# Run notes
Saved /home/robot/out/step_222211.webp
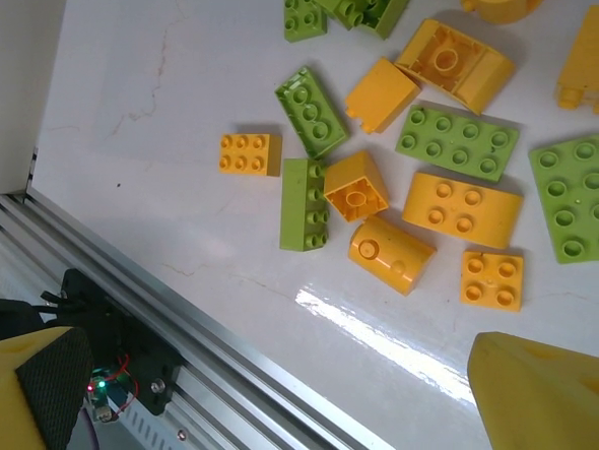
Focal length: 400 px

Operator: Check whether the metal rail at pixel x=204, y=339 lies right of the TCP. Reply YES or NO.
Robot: NO
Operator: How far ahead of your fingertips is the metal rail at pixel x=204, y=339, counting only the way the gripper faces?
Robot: The remaining forward travel before the fingers are even with the metal rail at pixel x=204, y=339 is 204 mm.
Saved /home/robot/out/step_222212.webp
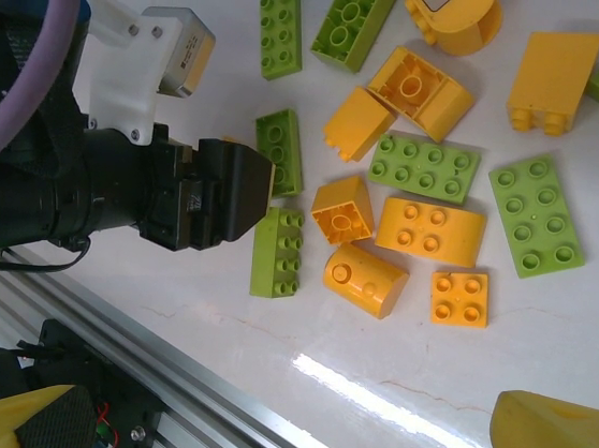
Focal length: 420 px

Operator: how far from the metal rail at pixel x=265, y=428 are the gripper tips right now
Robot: Straight-line range from the fingertips to the metal rail at pixel x=265, y=428: 261 mm.
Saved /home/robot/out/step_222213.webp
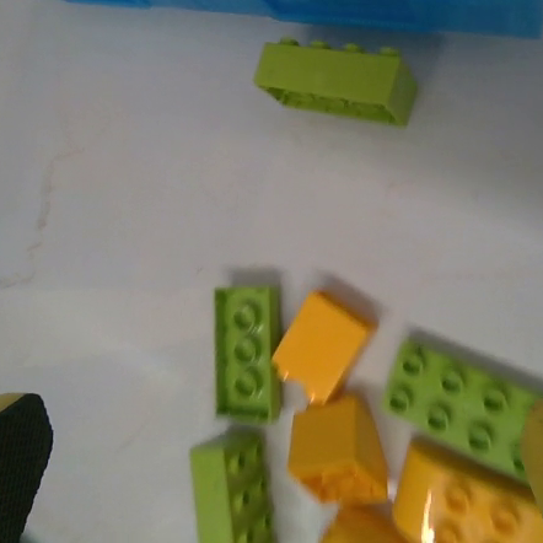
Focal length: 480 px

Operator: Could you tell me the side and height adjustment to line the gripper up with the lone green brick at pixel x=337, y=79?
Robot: The in-plane displacement between the gripper axis and the lone green brick at pixel x=337, y=79 amounts to 22 mm to the right and 45 mm up.
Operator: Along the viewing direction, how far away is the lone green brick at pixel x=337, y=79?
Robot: Measured from the camera, the lone green brick at pixel x=337, y=79 is 198 mm away.
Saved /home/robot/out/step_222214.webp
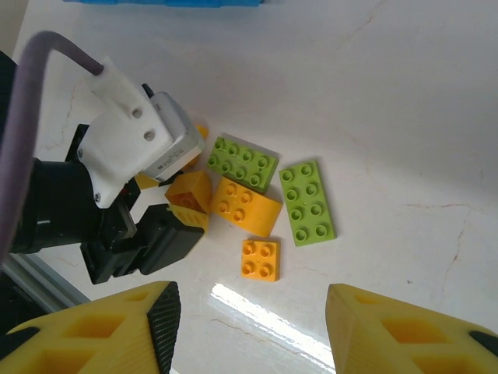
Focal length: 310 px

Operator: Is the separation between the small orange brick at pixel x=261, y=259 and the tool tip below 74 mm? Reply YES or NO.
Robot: NO
